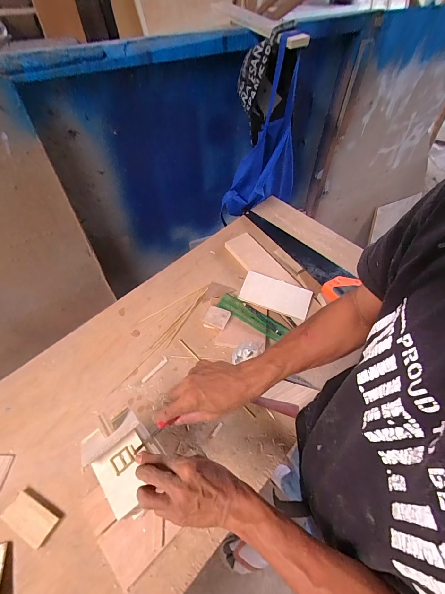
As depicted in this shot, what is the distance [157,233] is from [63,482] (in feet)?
2.64

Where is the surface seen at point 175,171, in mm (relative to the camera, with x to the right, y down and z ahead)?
(-167, -445, 1004)

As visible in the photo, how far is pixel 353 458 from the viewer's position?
331 mm

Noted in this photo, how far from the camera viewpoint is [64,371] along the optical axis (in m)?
0.62

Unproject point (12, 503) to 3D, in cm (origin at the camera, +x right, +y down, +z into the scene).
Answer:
(-36.4, 35.7, 49.0)

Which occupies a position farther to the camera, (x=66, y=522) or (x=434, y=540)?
(x=66, y=522)

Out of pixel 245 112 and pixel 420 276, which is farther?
pixel 245 112

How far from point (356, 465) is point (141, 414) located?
0.42 metres

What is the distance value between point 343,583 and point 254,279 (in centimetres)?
57.0

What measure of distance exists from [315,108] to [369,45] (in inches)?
13.53

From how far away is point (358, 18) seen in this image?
100.2 cm

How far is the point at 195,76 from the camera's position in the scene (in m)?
0.77

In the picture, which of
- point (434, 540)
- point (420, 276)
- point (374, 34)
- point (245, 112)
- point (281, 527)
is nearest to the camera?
point (434, 540)

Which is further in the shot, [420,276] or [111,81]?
[111,81]

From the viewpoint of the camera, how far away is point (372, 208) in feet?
5.66

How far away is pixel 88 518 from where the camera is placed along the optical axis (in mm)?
485

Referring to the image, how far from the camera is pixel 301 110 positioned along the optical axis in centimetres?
101.7

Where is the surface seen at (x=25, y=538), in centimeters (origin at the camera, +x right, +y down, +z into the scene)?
(-32.4, 39.6, 46.5)

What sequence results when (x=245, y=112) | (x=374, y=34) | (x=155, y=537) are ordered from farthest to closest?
(x=374, y=34) > (x=245, y=112) > (x=155, y=537)

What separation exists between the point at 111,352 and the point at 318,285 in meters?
0.55

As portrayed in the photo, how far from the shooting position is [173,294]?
762 mm

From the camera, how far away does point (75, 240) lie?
83.6 centimetres

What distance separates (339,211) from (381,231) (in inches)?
18.26
